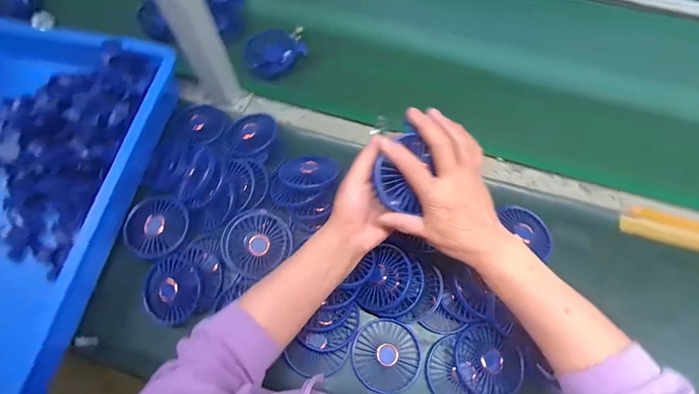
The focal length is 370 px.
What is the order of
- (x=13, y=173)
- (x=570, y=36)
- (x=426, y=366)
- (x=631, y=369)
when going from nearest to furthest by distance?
(x=631, y=369) < (x=426, y=366) < (x=13, y=173) < (x=570, y=36)

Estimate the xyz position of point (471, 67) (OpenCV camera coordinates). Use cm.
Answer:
(21.3, -22.6, 66.2)

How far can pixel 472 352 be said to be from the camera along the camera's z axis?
47.1 cm

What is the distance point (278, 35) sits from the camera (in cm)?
64.9

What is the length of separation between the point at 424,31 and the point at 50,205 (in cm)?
64.0

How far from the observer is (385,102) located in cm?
64.2

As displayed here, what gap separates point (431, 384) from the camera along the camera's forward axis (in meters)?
0.469

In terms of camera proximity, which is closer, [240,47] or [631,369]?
[631,369]

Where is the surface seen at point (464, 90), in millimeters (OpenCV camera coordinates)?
(204, -189, 671)

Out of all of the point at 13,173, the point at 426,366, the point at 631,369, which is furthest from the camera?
the point at 13,173

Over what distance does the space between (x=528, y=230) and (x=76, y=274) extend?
1.973 feet

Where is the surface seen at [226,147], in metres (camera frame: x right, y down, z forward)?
(-0.190, -0.075, 0.569)

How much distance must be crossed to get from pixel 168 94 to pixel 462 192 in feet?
1.537

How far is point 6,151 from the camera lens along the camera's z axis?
59.6cm

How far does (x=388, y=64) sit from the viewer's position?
2.076 ft

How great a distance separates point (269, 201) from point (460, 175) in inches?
11.23

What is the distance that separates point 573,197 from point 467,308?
0.243 meters

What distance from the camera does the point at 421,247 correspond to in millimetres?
504

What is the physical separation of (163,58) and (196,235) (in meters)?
0.282

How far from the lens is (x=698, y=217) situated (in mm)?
569

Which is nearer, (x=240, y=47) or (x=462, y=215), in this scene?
(x=462, y=215)

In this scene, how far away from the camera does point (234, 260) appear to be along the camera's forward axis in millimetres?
510

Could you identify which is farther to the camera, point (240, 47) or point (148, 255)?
point (240, 47)
